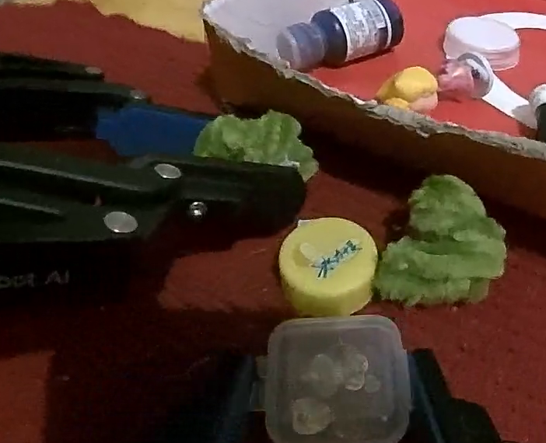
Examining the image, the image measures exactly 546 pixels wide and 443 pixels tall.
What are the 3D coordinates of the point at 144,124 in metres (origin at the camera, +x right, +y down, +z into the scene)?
(-0.045, -0.034, 0.162)

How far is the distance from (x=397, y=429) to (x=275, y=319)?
0.051 metres

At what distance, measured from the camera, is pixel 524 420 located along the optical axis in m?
0.102

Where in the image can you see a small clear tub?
[336,383]

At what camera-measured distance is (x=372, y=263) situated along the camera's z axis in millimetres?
129

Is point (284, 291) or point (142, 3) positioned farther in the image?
point (142, 3)

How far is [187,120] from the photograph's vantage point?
0.160m

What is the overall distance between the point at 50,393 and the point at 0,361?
1.04 inches

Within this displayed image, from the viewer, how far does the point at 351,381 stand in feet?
0.334

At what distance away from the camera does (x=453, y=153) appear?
12.9 centimetres

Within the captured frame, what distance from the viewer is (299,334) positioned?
0.361 ft

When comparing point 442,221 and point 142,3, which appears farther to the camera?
point 142,3

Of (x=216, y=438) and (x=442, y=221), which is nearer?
(x=216, y=438)

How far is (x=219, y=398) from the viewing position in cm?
9.1

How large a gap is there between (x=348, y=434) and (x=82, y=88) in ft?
0.473

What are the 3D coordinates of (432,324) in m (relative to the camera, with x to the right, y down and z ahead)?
(0.044, 0.028, 0.126)

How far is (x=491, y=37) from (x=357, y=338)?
6.69 inches

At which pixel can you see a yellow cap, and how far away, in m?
[329, 263], 0.131 m

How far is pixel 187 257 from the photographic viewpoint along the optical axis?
6.08 inches
